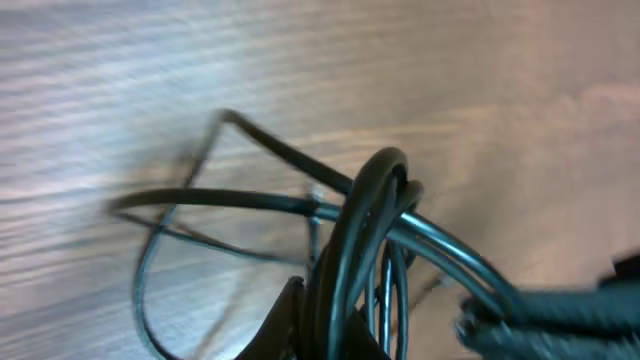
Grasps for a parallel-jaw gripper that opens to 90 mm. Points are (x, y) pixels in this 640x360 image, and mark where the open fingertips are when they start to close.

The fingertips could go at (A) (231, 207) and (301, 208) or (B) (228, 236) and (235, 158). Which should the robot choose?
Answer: B

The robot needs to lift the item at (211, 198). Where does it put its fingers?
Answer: [[223, 221], [227, 173]]

